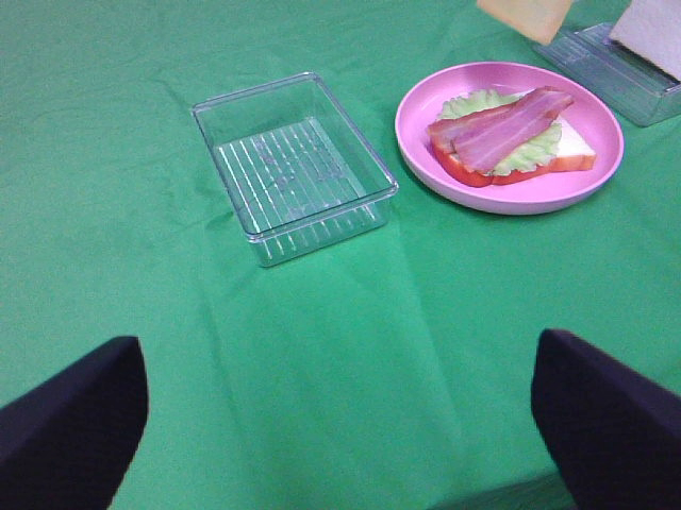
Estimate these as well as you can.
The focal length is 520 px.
The depth of the spot at pixel (x=117, y=247) is 46.3 cm.
Seen from the camera, the spot at pixel (x=210, y=83) lies at a depth of 61.9 cm.
Between the spot at pixel (x=237, y=52) and the spot at pixel (x=313, y=282), the object deeper in the scene is the spot at pixel (x=237, y=52).
Measured point to point, the spot at pixel (x=210, y=83) and the spot at pixel (x=333, y=86) are 14.6 cm apart.
The camera sees the spot at pixel (x=477, y=394) at a depth of 36.6 cm.
